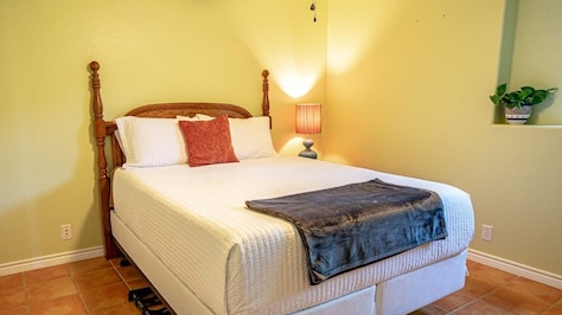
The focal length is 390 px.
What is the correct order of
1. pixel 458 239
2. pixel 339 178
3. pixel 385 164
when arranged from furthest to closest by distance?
pixel 385 164 → pixel 339 178 → pixel 458 239

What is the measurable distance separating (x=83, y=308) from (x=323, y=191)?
164 centimetres

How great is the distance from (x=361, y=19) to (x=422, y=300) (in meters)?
2.80

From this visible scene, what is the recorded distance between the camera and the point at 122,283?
265 centimetres

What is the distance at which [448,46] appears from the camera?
10.7ft

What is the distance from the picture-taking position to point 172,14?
10.8 ft

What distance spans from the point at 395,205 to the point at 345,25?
2.71 m

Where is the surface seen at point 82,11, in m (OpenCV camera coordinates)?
(-1.49, -1.09, 2.87)

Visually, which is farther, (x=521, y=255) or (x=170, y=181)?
(x=521, y=255)

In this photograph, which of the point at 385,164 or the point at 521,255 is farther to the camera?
the point at 385,164

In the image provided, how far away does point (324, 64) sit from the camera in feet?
14.3

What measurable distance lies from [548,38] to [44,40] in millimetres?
3558

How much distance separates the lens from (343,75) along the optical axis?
421 cm

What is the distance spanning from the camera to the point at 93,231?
10.1 feet

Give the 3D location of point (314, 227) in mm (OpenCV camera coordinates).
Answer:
(137, 292, 1602)

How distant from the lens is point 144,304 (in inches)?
89.6

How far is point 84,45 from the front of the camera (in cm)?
290

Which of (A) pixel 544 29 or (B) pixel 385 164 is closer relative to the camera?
(A) pixel 544 29

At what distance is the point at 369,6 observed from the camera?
3.85 m

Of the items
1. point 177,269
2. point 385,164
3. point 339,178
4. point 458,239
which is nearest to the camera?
point 177,269

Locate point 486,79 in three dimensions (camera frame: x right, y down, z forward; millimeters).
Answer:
(1526, -575, 3027)

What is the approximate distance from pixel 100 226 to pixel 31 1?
5.71 ft

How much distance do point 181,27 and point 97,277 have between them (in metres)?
2.14
